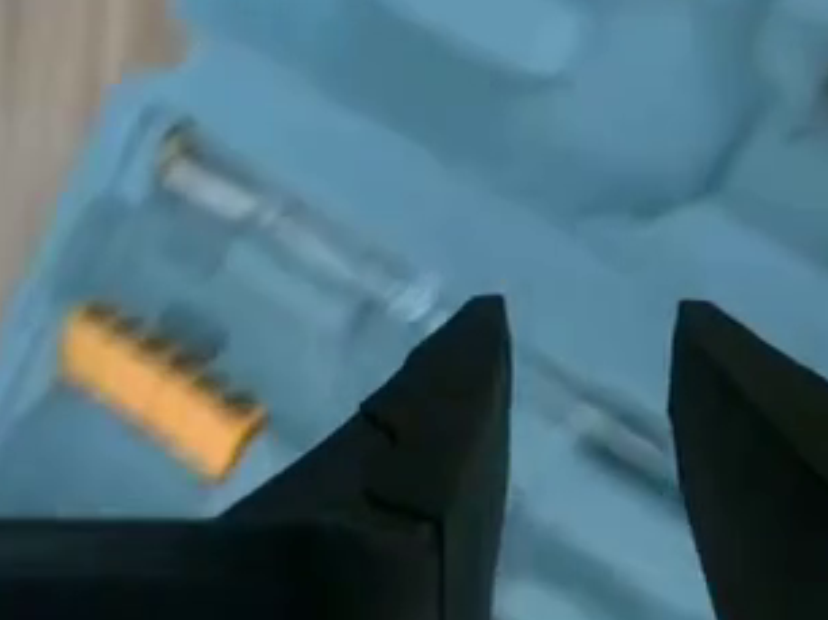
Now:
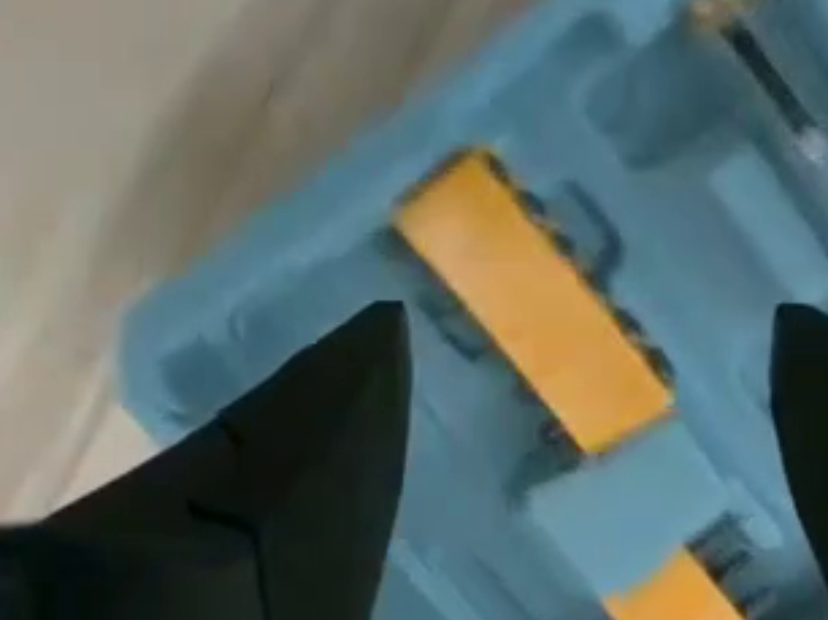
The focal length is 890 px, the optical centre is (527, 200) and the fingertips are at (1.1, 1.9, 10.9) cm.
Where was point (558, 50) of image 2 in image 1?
[86, 230]
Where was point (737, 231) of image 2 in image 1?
[265, 296]
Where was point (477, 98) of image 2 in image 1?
[52, 279]
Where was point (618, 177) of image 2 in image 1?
[194, 289]
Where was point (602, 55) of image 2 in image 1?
[128, 220]
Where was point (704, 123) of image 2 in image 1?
[217, 234]
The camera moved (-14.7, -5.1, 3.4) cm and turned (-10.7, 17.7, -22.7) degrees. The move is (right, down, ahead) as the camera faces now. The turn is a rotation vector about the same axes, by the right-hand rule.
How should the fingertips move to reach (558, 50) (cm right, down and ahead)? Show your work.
In image 1: (86, 230)
Lens distortion: small
With the camera's turn undone = (86, 230) rotated by (10.7, -17.7, 22.7) degrees = (-282, -236)
Parallax in x = -282 - 558 = -840 px
Pixels from centre = -282 - 527 = -809 px
Depth = (focal length * move right - pixels from centre * move ahead) / parallax = (890 * (-14.7) - (-809) * 3.4) / (-840) = (-13083 - (-2750.6)) / (-840) = -10332.4 / (-840) = 12.3 cm
Right of the camera = (x - centre x) * depth / focal length = (558 - 527) * 12.3 / 890 = 0.4 cm
Down from the camera = (y - centre y) * depth / focal length = (50 - 200) * 12.3 / 890 = -2.1 cm
Offset = (right, down, depth) - fingertips = (0.4, -2.1, 12.3) - (1.1, 1.9, 10.9) = (-0.7, -4.0, 1.4) cm
Between the fingers? no
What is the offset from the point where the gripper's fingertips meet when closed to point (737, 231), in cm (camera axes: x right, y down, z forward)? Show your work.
In image 1: (265, 296)
Lens distortion: small
With the camera's turn undone = (265, 296) rotated by (10.7, -17.7, 22.7) degrees = (-58, -54)
Parallax in x = -58 - 737 = -795 px
Pixels from centre = -58 - 527 = -585 px
Depth = (focal length * move right - pixels from centre * move ahead) / parallax = (890 * (-14.7) - (-585) * 3.4) / (-795) = (-13083 - (-1989)) / (-795) = -11094 / (-795) = 14.0 cm
Right of the camera = (x - centre x) * depth / focal length = (737 - 527) * 14.0 / 890 = 3.3 cm
Down from the camera = (y - centre y) * depth / focal length = (231 - 200) * 14.0 / 890 = 0.5 cm
Offset = (right, down, depth) - fingertips = (3.3, 0.5, 14.0) - (1.1, 1.9, 10.9) = (2.2, -1.4, 3.1) cm
Between the fingers? no
